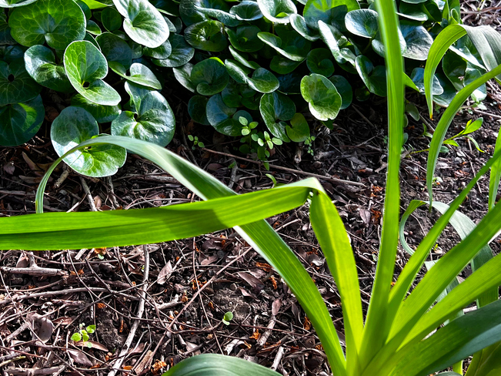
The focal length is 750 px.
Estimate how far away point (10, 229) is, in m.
0.366
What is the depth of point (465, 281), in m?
0.375
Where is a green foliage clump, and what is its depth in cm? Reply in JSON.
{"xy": [168, 17], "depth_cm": 71.7}
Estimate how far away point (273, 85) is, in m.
0.680
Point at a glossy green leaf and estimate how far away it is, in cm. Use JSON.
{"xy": [7, 120], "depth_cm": 62.0}
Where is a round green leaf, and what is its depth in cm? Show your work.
Position in the image: (48, 22)
Opposite edges: (9, 25), (85, 20)
Apparent size = sqrt((85 - 9)^2 + (25 - 20)^2) = 76 px
Real size ≈ 6.4 cm
Distance from the camera = focal length * real size / apparent size = 750 * 6.4 / 76 = 63.2 cm
